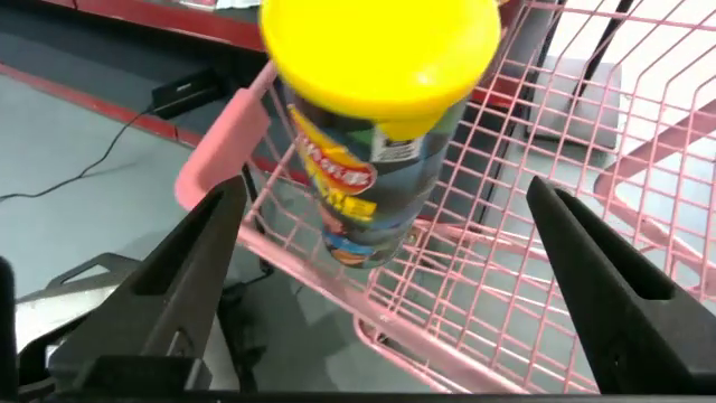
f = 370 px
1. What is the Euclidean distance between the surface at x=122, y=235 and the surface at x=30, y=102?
Roughly 73.6cm.
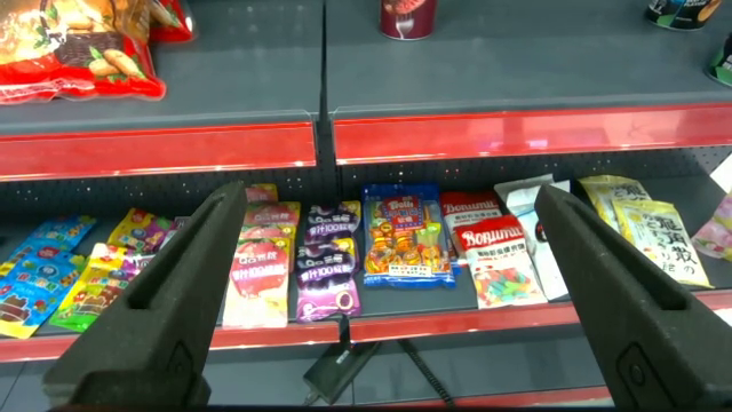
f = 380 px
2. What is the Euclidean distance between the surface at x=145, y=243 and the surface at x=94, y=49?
Roughly 48.1cm.
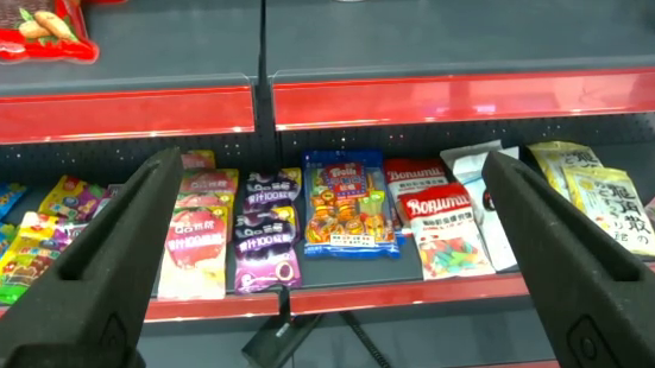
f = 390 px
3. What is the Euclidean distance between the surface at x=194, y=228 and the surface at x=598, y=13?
Roughly 59.6cm.
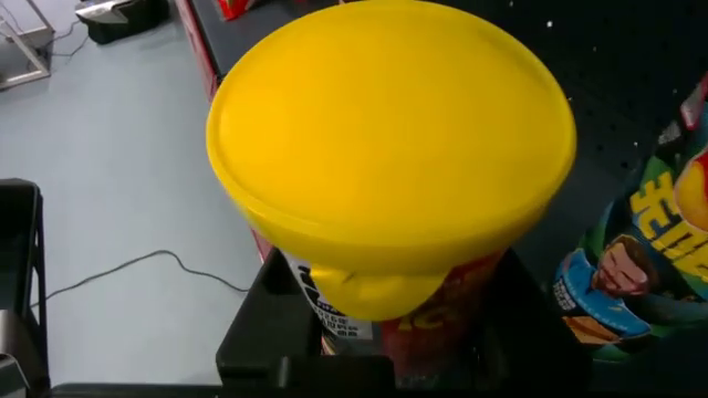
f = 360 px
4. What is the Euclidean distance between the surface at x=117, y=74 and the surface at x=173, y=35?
Roughly 44.3cm.
